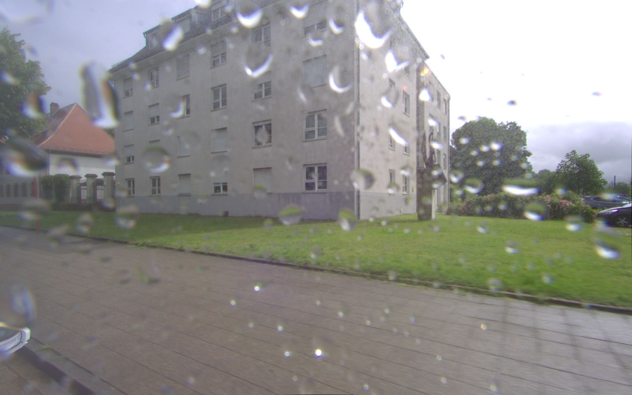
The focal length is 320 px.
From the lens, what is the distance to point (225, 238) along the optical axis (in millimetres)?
10120

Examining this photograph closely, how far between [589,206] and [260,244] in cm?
1982

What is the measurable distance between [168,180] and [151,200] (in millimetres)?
2767

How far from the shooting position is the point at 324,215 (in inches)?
666

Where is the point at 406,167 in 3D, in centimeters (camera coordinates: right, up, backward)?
(628, 241, -2267)

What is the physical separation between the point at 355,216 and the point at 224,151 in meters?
10.1

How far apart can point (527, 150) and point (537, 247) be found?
70768mm

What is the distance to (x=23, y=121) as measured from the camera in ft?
45.3

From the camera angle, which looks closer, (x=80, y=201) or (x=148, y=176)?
(x=148, y=176)

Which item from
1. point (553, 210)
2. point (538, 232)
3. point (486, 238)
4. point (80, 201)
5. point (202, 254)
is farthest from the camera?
point (80, 201)

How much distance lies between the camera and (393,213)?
67.3 feet

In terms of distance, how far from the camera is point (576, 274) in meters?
5.31

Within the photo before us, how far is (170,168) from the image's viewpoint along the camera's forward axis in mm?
24300

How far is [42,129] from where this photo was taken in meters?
14.5

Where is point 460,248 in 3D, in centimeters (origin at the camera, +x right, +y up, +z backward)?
(359, -107, -803)

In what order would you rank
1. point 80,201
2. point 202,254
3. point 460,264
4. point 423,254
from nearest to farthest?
point 460,264, point 423,254, point 202,254, point 80,201

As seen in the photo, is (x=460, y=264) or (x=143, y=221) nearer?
(x=460, y=264)

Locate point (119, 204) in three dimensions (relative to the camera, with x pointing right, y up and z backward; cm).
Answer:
(-1732, -12, -2851)

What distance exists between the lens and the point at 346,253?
23.7 ft

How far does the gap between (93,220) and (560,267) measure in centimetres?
2036

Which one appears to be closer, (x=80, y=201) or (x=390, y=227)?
(x=390, y=227)

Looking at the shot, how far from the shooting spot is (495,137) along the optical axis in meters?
63.6

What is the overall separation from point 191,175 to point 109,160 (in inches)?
1134
